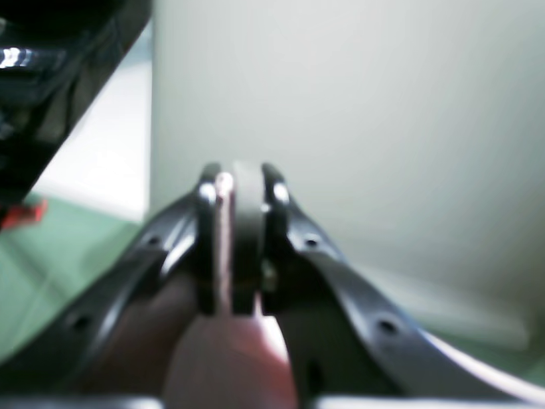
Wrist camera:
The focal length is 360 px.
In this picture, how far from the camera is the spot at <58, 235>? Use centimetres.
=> 53.1 centimetres.
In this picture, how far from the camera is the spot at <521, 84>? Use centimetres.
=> 42.2 centimetres.
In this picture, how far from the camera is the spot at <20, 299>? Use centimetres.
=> 44.7 centimetres.
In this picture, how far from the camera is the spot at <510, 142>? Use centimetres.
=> 46.5 centimetres.
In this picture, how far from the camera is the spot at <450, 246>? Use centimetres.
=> 57.2 centimetres.
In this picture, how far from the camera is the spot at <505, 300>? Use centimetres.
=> 64.1 centimetres.
